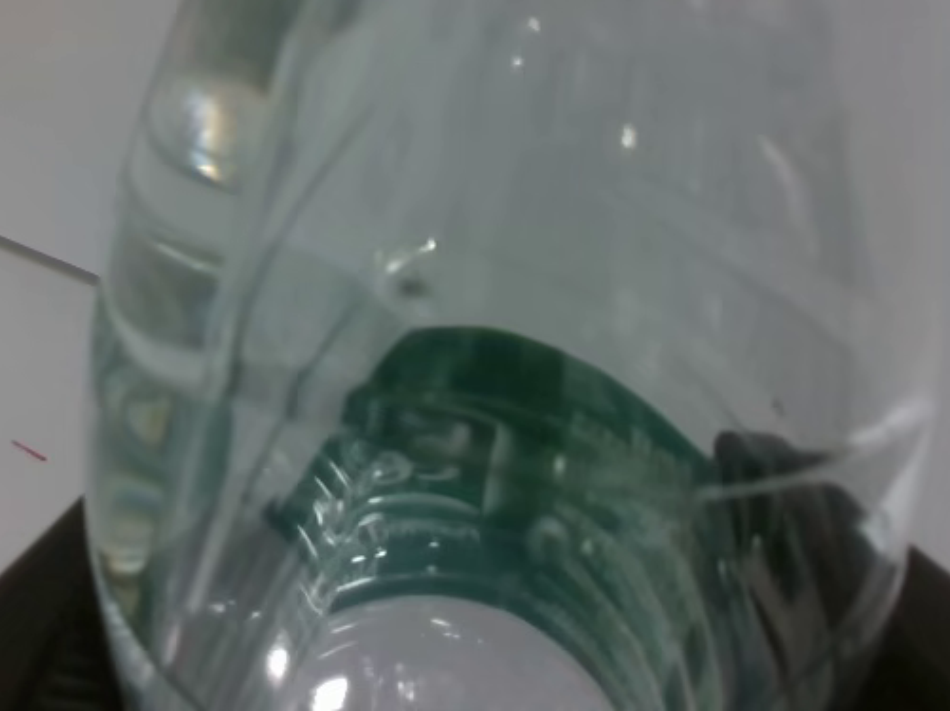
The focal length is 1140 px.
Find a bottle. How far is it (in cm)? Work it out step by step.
Location: (514, 275)
Edges: (110, 255), (928, 255)
Apparent span = 928 - 110 = 818 px
True span ≈ 19.9 cm
Depth = focal length * true span / apparent span = 1140 * 19.9 / 818 = 27.7 cm
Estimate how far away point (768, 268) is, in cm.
25.7
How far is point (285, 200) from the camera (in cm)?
28.5
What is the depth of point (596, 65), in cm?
24.9
